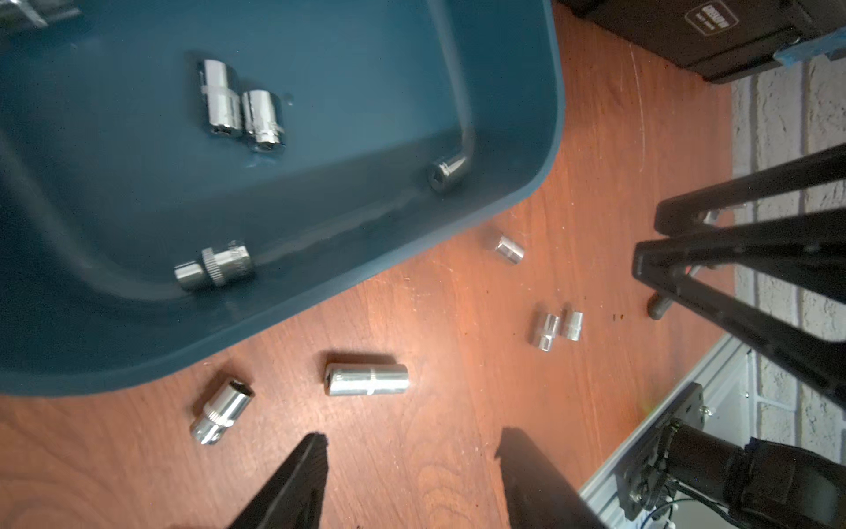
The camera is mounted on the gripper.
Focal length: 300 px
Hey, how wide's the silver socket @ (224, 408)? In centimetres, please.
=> 1.6 centimetres
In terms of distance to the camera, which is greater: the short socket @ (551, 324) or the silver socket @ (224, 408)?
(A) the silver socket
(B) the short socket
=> (B)
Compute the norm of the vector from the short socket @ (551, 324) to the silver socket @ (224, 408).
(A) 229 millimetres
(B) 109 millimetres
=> (A)
